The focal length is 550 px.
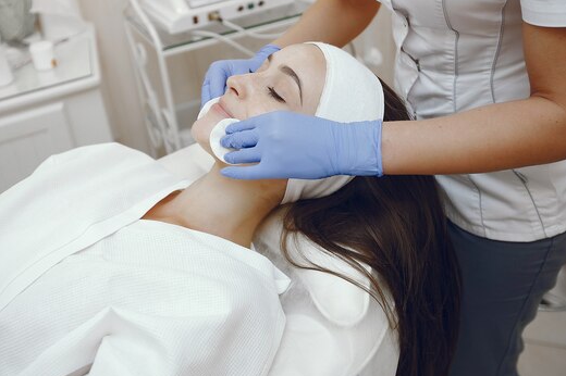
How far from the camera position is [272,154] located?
0.87 m

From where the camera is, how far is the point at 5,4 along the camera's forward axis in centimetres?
165

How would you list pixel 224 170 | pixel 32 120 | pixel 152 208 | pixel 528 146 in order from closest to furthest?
pixel 528 146, pixel 224 170, pixel 152 208, pixel 32 120

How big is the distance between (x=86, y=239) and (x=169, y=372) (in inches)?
12.0

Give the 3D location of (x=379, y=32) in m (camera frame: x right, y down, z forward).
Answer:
(0.41, -0.67, 2.34)

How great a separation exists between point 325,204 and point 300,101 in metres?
0.23

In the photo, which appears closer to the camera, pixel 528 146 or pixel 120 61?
pixel 528 146

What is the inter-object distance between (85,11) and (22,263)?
123cm

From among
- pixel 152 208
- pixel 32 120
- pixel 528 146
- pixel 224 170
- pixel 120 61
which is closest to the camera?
pixel 528 146

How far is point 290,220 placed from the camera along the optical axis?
110cm

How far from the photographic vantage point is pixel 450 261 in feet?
3.69

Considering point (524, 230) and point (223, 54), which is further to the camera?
point (223, 54)

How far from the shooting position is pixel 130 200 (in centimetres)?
108

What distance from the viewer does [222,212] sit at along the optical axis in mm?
1059

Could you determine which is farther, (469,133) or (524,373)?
(524,373)

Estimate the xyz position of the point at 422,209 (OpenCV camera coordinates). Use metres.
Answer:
(0.27, 0.04, 1.09)

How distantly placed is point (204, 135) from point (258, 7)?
32.5 inches

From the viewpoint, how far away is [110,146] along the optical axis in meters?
1.20

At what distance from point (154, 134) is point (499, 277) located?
141cm

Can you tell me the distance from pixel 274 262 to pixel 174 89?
1.22 meters

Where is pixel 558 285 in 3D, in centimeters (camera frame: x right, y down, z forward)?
(97, 34, 197)

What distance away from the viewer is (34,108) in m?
1.51

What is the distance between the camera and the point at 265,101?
101 cm
